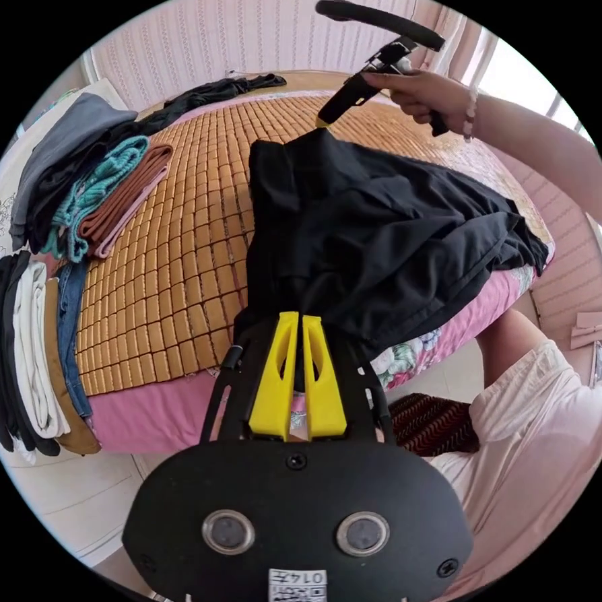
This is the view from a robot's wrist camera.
the spot at pixel [212, 252] range from camera	10.7 in
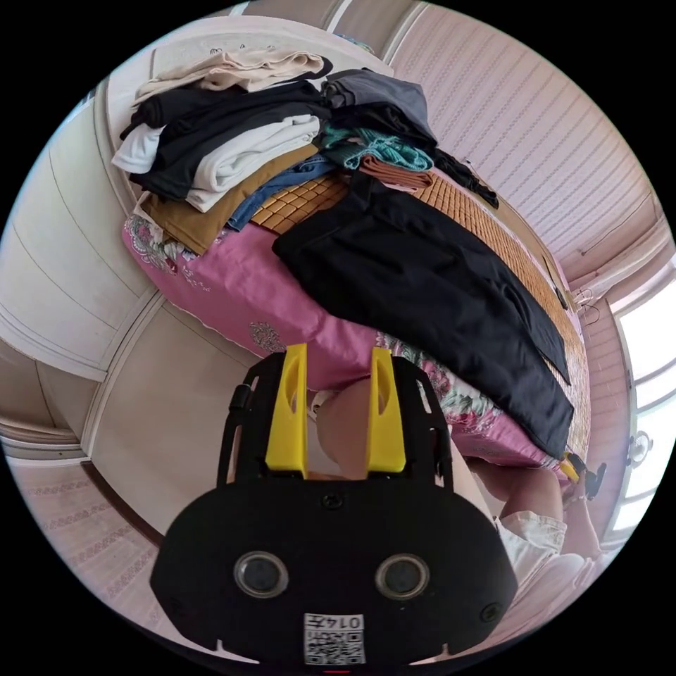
the spot at pixel [351, 354] range from camera	12.3 in
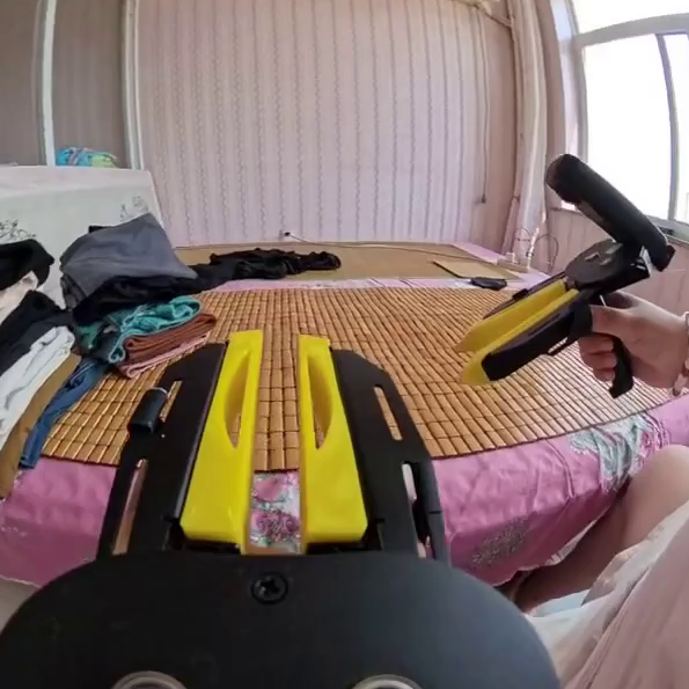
the spot at pixel [184, 130] range from camera	71.9 in
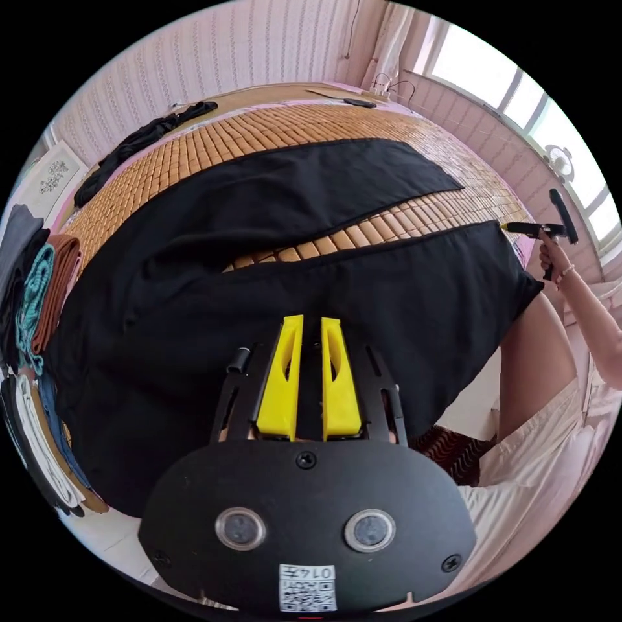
the spot at pixel [286, 260] range from camera	8.3 in
